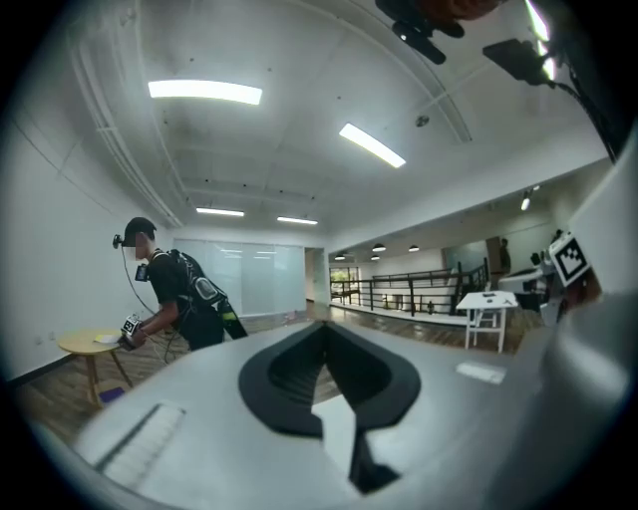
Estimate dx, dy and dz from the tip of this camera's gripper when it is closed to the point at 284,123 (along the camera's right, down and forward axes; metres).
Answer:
(-0.560, -2.098, 1.819)

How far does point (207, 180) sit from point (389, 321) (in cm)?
528.8

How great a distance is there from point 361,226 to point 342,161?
186.5 cm

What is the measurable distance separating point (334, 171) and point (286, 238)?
8.328 ft

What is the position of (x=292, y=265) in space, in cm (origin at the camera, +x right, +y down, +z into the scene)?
(-85.7, 42.8, 473.4)

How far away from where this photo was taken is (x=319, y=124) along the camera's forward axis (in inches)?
79.07

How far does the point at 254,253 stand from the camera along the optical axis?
424.1 centimetres

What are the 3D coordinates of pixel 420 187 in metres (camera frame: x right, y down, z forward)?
(2.099, -1.346, 2.678)

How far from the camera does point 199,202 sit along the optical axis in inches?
136.68

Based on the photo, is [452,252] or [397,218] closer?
[397,218]

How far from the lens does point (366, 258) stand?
17.033 ft

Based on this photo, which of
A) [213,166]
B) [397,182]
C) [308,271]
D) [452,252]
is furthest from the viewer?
[308,271]

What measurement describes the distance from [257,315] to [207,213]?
3275mm

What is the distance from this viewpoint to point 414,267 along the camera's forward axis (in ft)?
14.777

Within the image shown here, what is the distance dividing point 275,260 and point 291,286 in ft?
3.097

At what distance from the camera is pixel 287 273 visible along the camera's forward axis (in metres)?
4.605

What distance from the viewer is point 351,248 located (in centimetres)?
502.1

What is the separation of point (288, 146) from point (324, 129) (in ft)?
2.409

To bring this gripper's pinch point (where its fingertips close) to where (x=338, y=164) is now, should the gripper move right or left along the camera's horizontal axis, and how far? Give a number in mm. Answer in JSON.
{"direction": "right", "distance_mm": 402}

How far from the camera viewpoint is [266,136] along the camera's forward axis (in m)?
2.148

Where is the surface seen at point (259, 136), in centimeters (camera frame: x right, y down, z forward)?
(-102.5, -197.7, 212.2)

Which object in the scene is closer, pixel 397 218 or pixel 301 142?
pixel 301 142

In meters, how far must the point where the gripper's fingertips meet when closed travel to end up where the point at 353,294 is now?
4.927

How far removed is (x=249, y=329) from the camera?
9.206ft

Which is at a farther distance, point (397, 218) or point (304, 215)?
point (304, 215)

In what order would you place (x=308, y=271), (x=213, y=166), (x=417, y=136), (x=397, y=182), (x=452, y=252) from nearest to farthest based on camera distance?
1. (x=417, y=136)
2. (x=213, y=166)
3. (x=397, y=182)
4. (x=452, y=252)
5. (x=308, y=271)

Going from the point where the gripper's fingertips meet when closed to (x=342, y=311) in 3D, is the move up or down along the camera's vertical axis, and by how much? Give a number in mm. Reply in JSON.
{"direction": "down", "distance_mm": 1718}
